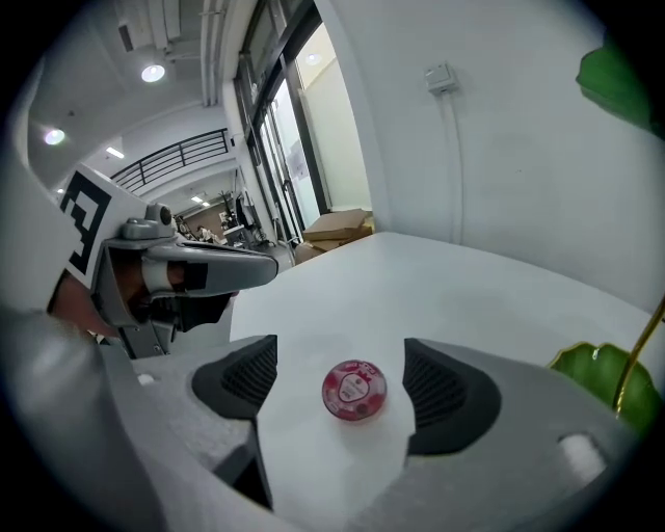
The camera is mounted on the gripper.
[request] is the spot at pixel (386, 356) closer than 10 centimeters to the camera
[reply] no
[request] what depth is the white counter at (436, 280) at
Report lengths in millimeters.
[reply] approx. 288 millimeters
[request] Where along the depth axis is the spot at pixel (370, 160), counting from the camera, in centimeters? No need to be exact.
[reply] approx. 57 centimeters
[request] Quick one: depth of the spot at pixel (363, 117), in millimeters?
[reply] approx. 488 millimeters
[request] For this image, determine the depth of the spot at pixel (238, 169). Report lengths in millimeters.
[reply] approx. 3375 millimeters
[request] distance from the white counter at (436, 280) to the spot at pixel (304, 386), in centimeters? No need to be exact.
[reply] approx. 30 centimeters
